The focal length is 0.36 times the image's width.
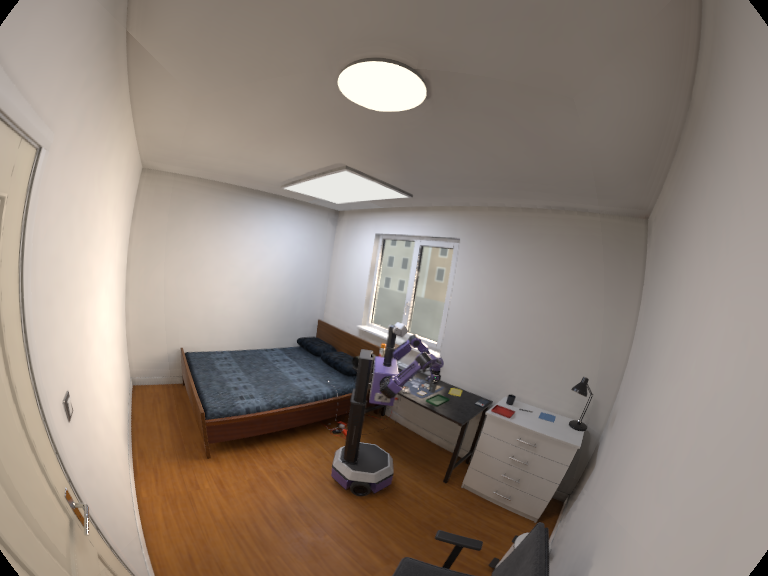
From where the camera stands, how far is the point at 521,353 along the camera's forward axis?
2.209 m

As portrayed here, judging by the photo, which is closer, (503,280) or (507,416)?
(507,416)

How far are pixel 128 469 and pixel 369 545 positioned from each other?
183.5cm

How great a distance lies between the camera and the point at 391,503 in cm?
176.7

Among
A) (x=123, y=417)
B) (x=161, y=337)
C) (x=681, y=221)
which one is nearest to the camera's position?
(x=681, y=221)

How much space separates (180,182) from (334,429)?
328.8cm

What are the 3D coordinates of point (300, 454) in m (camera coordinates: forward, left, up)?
(2.205, 0.775, -1.545)

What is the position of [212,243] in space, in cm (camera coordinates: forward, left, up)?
(290.4, 206.0, 53.4)

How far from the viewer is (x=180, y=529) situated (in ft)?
3.177

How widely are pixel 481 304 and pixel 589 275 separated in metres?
1.040

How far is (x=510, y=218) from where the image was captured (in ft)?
7.674

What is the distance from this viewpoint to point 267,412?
216.5 centimetres

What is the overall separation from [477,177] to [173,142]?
7.665ft

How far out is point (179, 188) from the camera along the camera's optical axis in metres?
2.471

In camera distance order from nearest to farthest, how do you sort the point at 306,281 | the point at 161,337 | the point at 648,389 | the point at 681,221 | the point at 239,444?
the point at 681,221 → the point at 648,389 → the point at 239,444 → the point at 161,337 → the point at 306,281

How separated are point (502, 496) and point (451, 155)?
254.6cm

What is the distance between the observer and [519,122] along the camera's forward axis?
3.244 feet

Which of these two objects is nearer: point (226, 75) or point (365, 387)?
point (226, 75)

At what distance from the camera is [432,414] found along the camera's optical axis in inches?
110.38

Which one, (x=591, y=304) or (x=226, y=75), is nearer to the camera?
(x=226, y=75)

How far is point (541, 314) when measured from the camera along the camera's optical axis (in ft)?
6.923

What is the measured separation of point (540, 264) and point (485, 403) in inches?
51.49

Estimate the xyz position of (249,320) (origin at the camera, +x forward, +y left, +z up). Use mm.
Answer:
(3414, 1787, -432)
